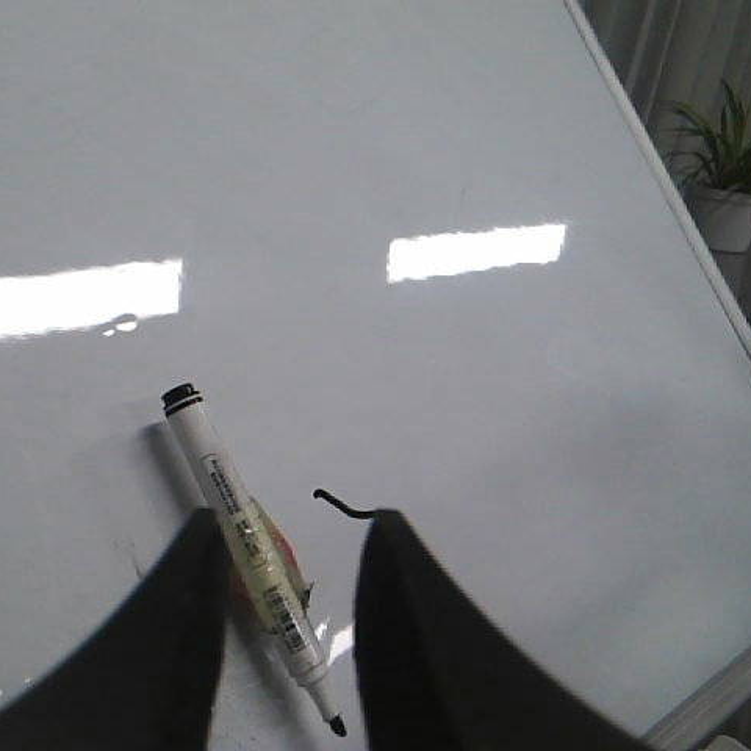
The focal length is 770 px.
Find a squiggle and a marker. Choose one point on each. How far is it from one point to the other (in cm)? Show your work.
Squiggle: pixel (337, 501), depth ≈ 32.9 cm
Marker: pixel (241, 531), depth ≈ 27.8 cm
Gap across the image ≈ 3.7 cm
Depth gap = 32.9 - 27.8 = 5.1 cm
Distance = √(gap across the image² + depth gap²) = √(3.7² + 5.1²) = 6.3 cm
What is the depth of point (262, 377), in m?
0.333
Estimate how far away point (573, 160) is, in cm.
55.2
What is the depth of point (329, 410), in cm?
34.6
